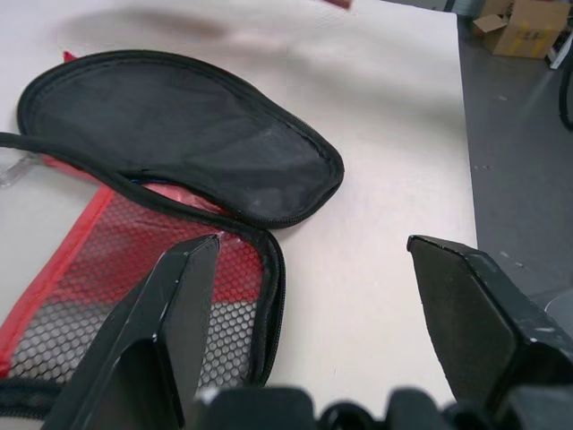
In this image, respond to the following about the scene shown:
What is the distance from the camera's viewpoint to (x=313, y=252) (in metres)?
0.215

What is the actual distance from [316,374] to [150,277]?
0.401 feet

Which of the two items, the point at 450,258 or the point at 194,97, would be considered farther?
the point at 194,97

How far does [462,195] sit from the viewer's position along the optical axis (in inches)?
10.37

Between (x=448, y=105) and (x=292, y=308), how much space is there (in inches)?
10.90

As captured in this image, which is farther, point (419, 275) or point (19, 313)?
point (19, 313)

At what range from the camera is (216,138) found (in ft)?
0.880

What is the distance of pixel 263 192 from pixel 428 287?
156 mm

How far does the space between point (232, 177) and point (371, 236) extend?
10.0cm

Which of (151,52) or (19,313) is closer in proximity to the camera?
(19,313)

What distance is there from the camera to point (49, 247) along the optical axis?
0.195m

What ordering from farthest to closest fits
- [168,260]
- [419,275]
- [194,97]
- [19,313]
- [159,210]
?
[194,97] → [159,210] → [19,313] → [419,275] → [168,260]

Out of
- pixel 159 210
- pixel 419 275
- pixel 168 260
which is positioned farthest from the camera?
pixel 159 210

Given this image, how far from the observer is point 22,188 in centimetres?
22.2

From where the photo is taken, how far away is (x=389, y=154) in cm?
28.7

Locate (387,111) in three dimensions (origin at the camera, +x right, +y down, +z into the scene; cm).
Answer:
(9.4, -9.8, 33.0)

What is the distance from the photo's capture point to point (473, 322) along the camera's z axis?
70 mm

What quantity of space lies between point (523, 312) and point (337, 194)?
0.624 feet

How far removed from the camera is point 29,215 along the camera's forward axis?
0.209 m

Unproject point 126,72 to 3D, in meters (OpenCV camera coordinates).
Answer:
(-0.142, -0.128, 0.310)

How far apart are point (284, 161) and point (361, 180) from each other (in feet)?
0.193

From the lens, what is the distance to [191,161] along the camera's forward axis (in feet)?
0.803

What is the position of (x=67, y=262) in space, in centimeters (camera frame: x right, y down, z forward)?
(-11.5, 2.4, 18.3)
